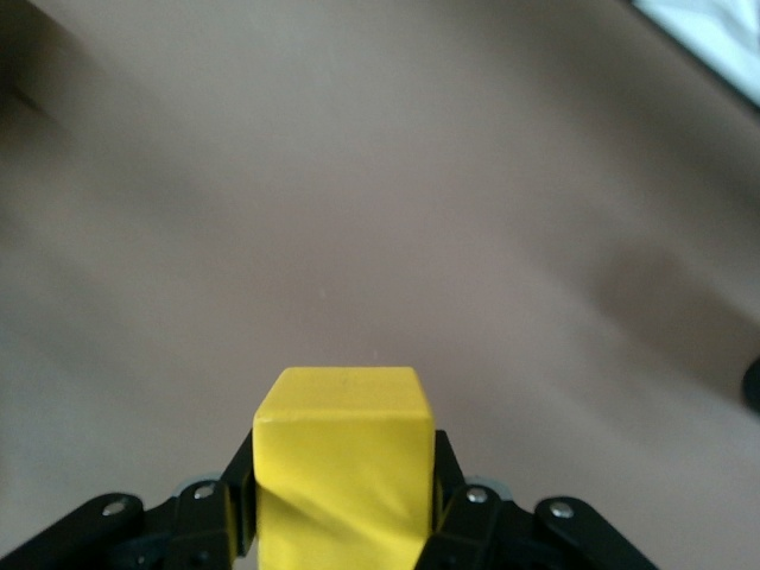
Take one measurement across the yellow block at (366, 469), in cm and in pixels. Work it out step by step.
Actual size ≈ 5.1 cm
Endpoints: (254, 469), (432, 469)
Size in pixels = 432 - 254 = 178 px
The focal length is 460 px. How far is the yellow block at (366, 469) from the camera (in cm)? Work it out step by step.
Distance from the camera = focal length * actual size / size in pixels = 460 * 5.1 / 178 = 13.2 cm
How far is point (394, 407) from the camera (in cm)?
13.5
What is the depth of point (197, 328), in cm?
57.3
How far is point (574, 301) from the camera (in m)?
0.535
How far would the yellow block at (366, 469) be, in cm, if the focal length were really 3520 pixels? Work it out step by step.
Distance from the camera = focal length * actual size / size in pixels = 3520 * 5.1 / 178 = 100.9 cm
